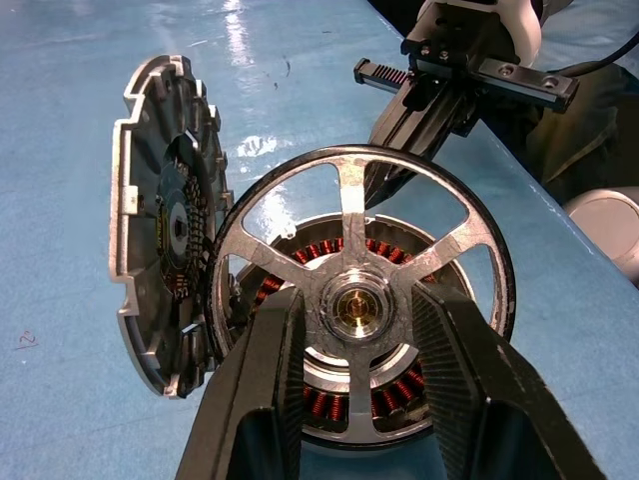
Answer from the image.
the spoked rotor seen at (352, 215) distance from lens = 10.3 cm
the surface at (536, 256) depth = 19.5 cm
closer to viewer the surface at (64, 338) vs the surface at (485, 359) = The surface at (485, 359)
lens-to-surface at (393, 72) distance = 22.1 cm
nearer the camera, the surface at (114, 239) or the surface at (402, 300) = The surface at (114, 239)
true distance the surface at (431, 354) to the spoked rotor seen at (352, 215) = 4.0 cm
